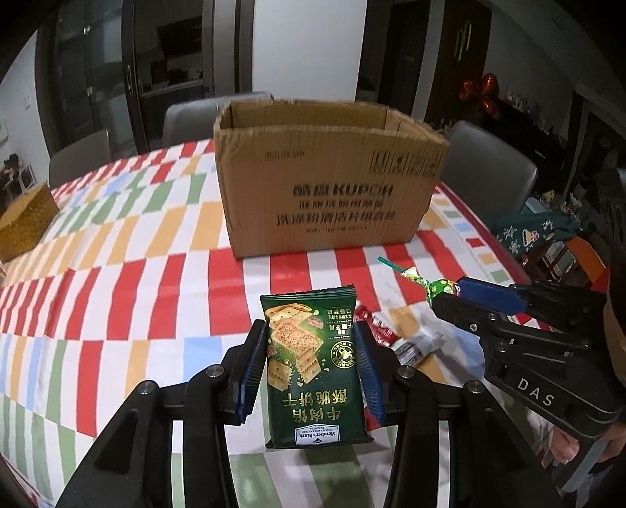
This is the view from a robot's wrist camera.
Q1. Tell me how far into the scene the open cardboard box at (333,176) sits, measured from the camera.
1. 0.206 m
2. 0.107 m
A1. 1

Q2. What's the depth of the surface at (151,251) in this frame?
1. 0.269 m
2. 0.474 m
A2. 1

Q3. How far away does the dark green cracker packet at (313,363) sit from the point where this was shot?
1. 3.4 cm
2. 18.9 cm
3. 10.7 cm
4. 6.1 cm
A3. 3

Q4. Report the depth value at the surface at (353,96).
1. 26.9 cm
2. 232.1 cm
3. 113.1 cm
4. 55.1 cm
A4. 3

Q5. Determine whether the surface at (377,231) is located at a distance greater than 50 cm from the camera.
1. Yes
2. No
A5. 2

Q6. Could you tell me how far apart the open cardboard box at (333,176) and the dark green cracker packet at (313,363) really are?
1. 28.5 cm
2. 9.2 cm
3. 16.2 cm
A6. 3

